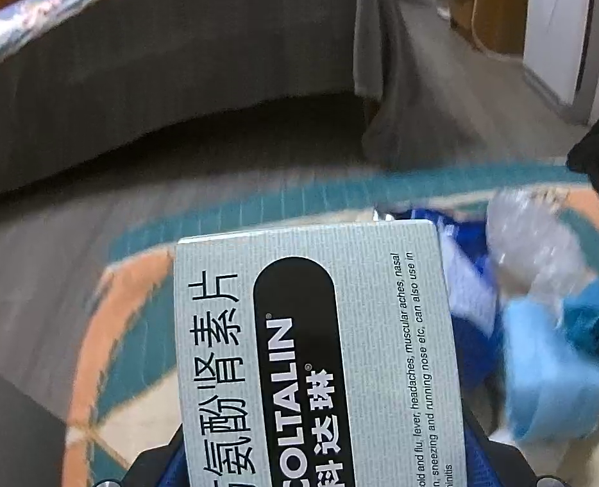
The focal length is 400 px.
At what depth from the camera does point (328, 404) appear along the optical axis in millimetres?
86

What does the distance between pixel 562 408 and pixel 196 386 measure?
0.534 ft

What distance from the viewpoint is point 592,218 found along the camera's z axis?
0.282 m

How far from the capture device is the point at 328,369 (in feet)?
0.294

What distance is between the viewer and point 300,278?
9.8 cm

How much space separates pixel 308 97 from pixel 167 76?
0.473m

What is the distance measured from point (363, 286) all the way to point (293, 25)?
0.744 meters

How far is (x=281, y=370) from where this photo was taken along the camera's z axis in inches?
3.52

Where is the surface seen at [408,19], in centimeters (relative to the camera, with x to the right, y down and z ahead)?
(60.4, -136.1, 202.2)

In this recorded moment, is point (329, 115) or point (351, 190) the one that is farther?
point (329, 115)

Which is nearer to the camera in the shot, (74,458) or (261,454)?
(261,454)

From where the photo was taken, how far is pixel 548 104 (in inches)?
39.40

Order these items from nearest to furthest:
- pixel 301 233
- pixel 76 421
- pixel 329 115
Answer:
pixel 301 233 < pixel 76 421 < pixel 329 115

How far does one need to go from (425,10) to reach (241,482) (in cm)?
284.8

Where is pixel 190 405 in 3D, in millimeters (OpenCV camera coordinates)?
(-27, 37, 86)

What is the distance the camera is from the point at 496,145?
830 millimetres

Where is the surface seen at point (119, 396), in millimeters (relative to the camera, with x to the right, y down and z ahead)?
(-125, 98, 234)

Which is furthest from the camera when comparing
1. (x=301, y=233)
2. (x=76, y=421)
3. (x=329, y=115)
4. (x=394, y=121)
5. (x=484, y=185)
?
(x=329, y=115)

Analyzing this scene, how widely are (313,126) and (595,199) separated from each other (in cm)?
76.9

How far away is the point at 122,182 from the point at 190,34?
41.5 cm

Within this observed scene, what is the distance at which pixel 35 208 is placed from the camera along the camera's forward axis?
3.225 feet

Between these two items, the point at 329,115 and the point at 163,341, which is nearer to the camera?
the point at 163,341

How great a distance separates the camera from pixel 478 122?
0.920 m
